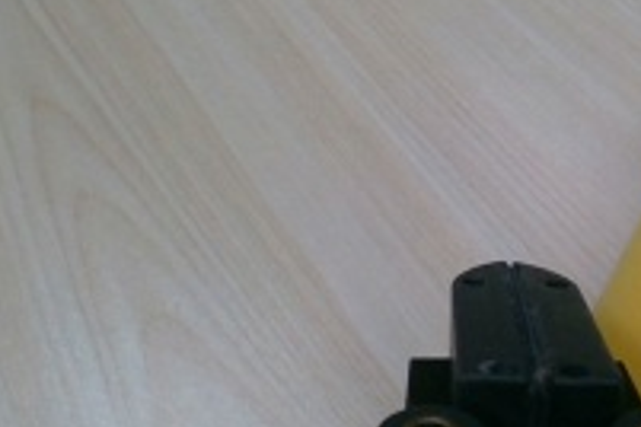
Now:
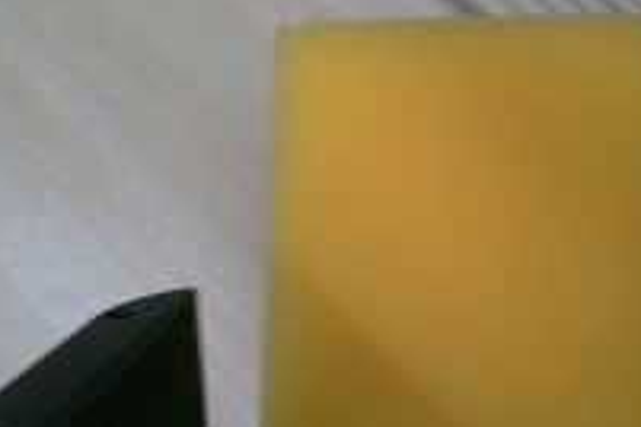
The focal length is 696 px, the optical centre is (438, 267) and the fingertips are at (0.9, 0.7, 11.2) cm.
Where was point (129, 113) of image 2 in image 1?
[446, 138]
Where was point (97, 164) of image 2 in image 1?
[435, 207]
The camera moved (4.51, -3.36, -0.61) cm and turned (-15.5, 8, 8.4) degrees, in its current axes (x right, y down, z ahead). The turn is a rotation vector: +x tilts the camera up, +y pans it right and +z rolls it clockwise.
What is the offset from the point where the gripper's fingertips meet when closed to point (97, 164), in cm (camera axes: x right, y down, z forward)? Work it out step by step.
In image 1: (435, 207)
Lens distortion: small
With the camera's turn undone = (435, 207) rotated by (15.5, -8, -8.4) degrees = (310, 15)
Shift in x = 310 - 97 = 213 px
Pixels from centre = 310 - 438 = -128 px
Depth = (focal length * move right - pixels from centre * move ahead) / shift = (696 * 4.51 - (-128) * (-0.61)) / 213 = (3138.96 - 78.08) / 213 = 3060.88 / 213 = 14.4 cm
Right of the camera = (x - centre x) * depth / focal length = (97 - 438) * 14.4 / 696 = -7.1 cm
Down from the camera = (y - centre y) * depth / focal length = (164 - 267) * 14.4 / 696 = -2.1 cm
From the fingertips = (right, down, depth) - fingertips = (-7.1, -2.1, 14.4) - (0.9, 0.7, 11.2) = (-8.0, -2.8, 3.2) cm
If I closed now, would that point be between the fingertips? no
